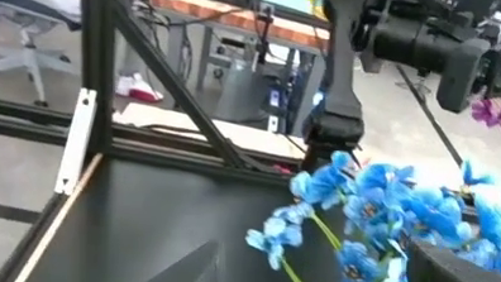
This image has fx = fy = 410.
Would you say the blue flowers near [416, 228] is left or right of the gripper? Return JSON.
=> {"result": "right"}
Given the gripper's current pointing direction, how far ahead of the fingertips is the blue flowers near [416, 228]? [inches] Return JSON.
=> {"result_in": 3.3}
